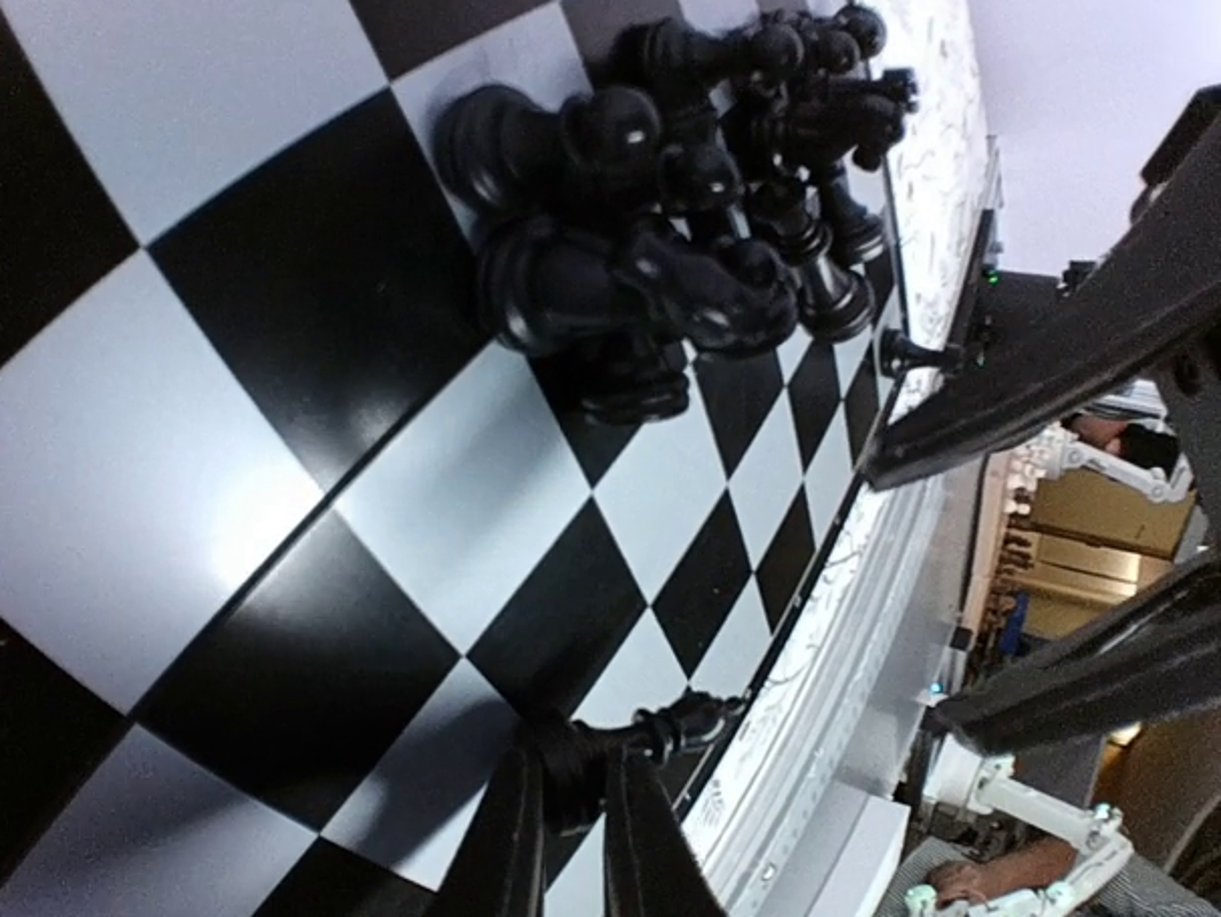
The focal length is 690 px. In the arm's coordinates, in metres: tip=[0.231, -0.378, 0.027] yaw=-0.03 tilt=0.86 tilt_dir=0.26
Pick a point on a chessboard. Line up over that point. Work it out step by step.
Chessboard: at (279, 537)
Going straight down, the gripper lands at: (520, 747)
Error right in the picture ≈ -0.033 m
Error up in the picture ≈ 0.047 m
Picture right, in the arm's axes = (cos(yaw), sin(yaw)) = (cos(-0.03), sin(-0.03)) = (1.000, -0.030)
Picture up, in the arm's axes = (-sin(yaw), cos(yaw)) = (0.030, 1.000)
Move = error right × picture right + error up × picture up = -0.033 × (1.000, -0.030) + 0.047 × (0.030, 1.000) = (-0.032, 0.048) m
Goal = tip + move = (0.231, -0.378) + (-0.032, 0.048) = (0.199, -0.330) m
Length of the move = √((-0.032)² + 0.048²) = 0.058 m
Lined up to begin with (within 0.02 m)? 0.058 ≥ 0.02, so no
